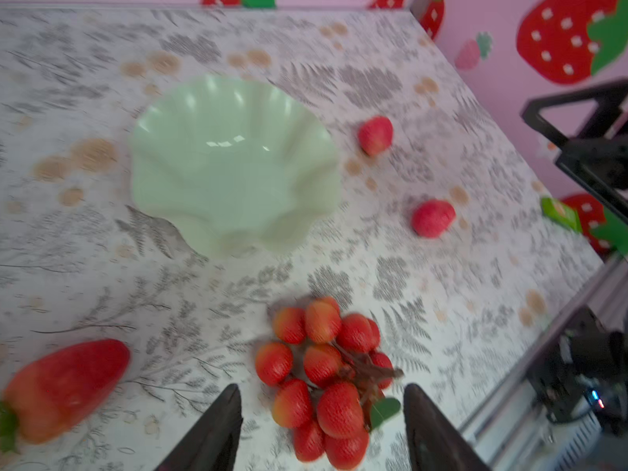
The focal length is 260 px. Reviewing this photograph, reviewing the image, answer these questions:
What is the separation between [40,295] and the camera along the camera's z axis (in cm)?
25.7

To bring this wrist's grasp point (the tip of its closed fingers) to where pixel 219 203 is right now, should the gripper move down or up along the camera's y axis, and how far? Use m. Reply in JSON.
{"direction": "up", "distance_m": 0.090}

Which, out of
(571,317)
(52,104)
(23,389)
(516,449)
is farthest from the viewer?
(571,317)

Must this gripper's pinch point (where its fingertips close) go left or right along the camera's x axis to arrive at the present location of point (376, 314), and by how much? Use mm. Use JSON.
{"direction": "right", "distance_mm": 77}

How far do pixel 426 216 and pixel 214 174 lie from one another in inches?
11.50

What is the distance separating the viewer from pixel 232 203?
1.105 feet

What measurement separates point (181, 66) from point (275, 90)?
169 mm

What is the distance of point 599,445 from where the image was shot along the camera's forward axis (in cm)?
33.8

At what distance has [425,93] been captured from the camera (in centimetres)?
54.9

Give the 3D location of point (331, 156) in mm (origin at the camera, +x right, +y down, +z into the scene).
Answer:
(22, -91, 331)

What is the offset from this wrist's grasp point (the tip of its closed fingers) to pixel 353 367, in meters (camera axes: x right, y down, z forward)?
(0.035, 0.064, 0.154)

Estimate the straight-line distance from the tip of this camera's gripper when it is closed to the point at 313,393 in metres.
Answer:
0.19

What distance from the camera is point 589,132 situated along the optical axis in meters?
0.21

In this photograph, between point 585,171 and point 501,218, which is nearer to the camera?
point 585,171

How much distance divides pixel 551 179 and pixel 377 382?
62.2cm

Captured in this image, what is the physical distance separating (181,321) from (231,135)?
0.716ft

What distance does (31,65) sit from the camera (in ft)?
1.14

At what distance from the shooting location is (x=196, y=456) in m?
0.06

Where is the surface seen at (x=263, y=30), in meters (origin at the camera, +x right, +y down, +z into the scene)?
(-0.089, -0.343, 0.490)

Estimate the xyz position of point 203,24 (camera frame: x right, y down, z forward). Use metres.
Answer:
(-0.181, -0.325, 0.456)

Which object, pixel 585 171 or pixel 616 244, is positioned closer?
pixel 585 171

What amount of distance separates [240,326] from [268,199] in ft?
0.50

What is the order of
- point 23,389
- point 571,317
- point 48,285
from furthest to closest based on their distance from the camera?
1. point 571,317
2. point 48,285
3. point 23,389

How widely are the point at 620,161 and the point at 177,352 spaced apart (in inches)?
16.19

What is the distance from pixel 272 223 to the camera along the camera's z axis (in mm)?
340

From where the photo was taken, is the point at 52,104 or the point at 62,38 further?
the point at 62,38

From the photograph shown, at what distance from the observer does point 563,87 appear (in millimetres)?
514
